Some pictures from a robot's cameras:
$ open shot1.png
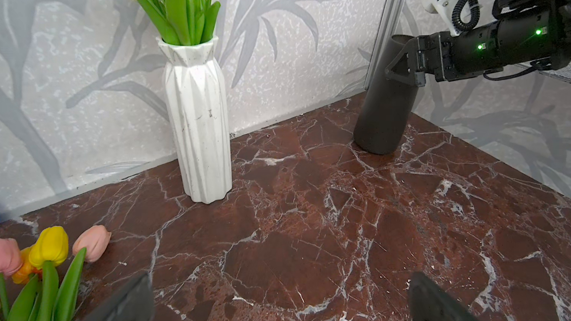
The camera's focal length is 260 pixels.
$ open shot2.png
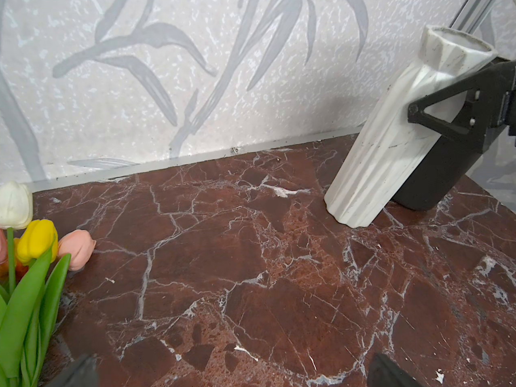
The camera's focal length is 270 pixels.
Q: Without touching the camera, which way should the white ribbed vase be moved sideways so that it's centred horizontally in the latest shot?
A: left
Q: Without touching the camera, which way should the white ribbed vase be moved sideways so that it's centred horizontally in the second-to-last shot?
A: right
